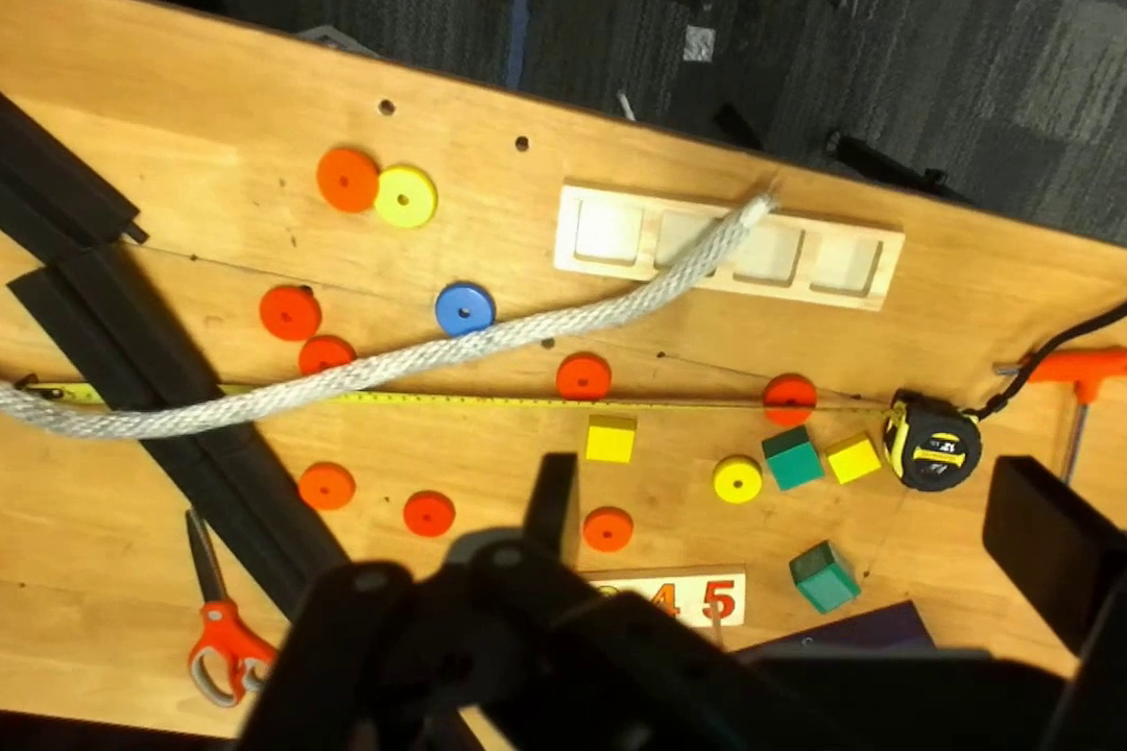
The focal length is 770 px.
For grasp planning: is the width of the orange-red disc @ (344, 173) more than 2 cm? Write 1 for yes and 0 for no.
1
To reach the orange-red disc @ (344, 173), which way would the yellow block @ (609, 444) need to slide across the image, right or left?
left
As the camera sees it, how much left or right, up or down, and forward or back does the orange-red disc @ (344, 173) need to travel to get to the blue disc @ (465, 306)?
6.1 cm to the right, 7.4 cm down, 4.4 cm forward
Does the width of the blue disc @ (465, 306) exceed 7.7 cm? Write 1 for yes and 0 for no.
0
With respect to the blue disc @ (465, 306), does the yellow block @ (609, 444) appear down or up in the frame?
down
